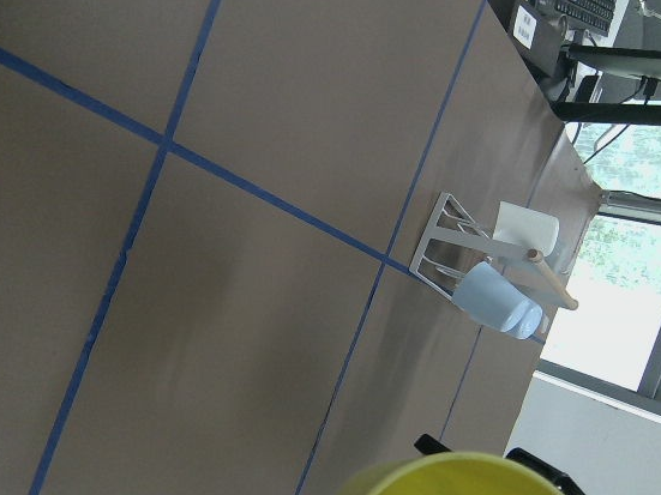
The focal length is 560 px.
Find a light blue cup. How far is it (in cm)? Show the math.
Pixel: (485, 294)
Edges: (464, 278), (517, 323)
Apparent size = sqrt((517 - 464)^2 + (323 - 278)^2) = 70 px
Physical size ≈ 9.7 cm
Distance from the camera = focal length * physical size / apparent size = 560 * 9.7 / 70 = 77.6 cm
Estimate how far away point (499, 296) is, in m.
0.76
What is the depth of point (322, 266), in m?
0.69
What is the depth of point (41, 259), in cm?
44.4
